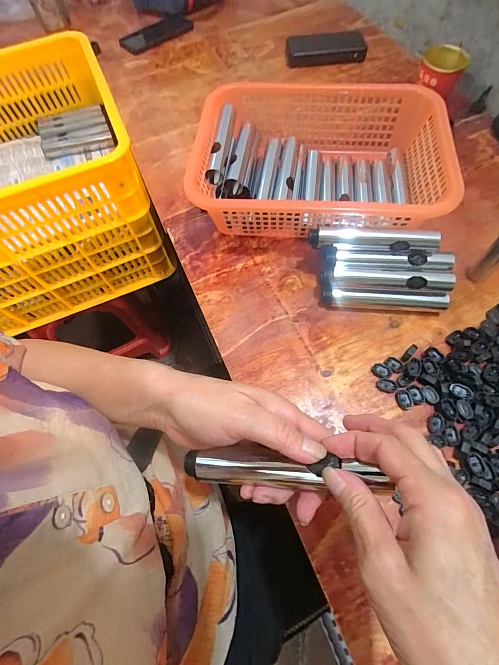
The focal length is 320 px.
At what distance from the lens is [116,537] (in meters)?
0.217

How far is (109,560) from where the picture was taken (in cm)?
19.8

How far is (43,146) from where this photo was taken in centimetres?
67.7

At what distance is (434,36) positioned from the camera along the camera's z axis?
59.6 cm

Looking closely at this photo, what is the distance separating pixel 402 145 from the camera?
499 mm

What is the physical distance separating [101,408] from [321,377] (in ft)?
0.777

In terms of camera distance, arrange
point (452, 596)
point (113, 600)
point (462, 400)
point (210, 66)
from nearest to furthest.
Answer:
point (452, 596) → point (113, 600) → point (462, 400) → point (210, 66)

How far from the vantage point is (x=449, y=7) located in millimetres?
557

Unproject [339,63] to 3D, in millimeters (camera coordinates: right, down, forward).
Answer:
(179, -532, 634)

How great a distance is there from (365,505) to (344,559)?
17.2 centimetres

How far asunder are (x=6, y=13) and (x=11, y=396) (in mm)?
1123

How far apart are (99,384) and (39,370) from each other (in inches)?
2.69

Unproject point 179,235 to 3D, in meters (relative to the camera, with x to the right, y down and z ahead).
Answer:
(-0.108, -0.149, 0.491)

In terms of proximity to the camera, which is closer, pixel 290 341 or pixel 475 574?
pixel 475 574

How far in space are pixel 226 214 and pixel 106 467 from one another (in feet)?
1.064

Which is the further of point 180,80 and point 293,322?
point 180,80

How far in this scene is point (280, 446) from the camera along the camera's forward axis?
0.678 feet

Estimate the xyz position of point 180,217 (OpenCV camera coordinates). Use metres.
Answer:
(-0.109, -0.182, 0.506)

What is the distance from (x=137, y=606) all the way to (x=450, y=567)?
0.620 ft

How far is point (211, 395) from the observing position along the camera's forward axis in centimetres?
21.3

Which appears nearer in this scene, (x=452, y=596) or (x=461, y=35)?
(x=452, y=596)

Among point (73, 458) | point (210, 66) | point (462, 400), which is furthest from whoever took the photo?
point (210, 66)

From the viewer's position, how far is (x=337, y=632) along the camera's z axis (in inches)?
27.38
